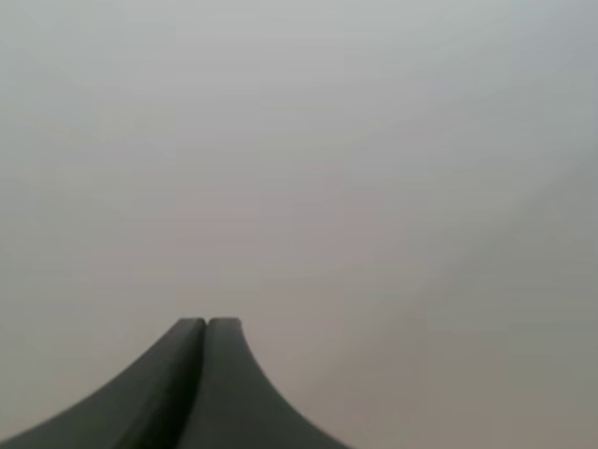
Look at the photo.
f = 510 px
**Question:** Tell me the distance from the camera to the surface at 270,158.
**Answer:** 502 mm

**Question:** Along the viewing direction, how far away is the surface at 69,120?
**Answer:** 472 mm

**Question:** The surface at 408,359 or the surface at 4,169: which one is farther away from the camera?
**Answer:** the surface at 408,359

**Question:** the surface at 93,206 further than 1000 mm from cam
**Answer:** no

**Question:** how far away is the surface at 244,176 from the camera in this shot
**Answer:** 502 mm

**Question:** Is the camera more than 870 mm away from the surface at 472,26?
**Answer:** no

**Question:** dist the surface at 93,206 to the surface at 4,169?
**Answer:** 91 mm

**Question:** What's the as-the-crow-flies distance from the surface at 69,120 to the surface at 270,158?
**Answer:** 196 mm

